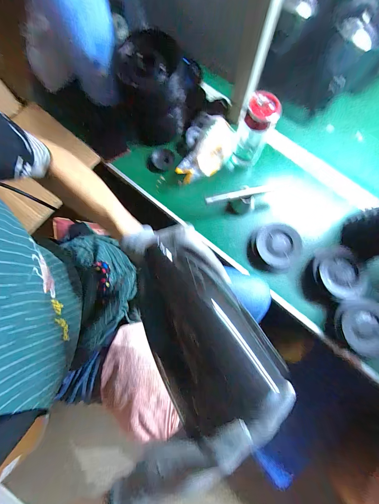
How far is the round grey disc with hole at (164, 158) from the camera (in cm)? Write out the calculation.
Endpoints: (150, 159), (175, 159)
True size ≈ 6.4 cm
Apparent size = 175 − 150 = 25 px
Focal length ≈ 220 px
Depth = focal length × true size / apparent size = 220 × 6.4 / 25 = 56.3 cm
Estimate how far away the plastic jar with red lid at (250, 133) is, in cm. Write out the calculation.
Endpoints: (271, 93), (238, 168)
True size ≈ 19.5 cm
Apparent size = √((271 − 238)² + (168 − 93)²) = 82 px
Depth = focal length × true size / apparent size = 220 × 19.5 / 82 = 52.3 cm
